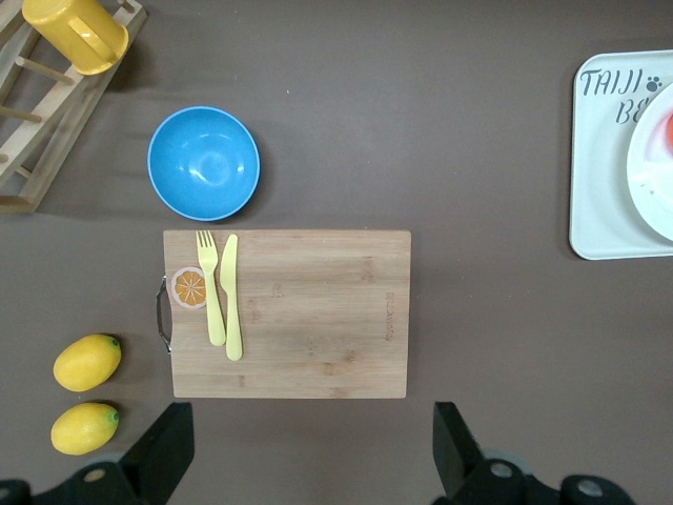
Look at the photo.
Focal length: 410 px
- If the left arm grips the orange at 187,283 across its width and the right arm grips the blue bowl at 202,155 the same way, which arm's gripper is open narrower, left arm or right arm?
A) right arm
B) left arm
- B
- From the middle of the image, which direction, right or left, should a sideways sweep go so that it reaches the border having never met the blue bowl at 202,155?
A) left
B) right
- B
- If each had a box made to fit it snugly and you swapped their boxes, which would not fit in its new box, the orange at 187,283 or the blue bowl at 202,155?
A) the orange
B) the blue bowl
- B
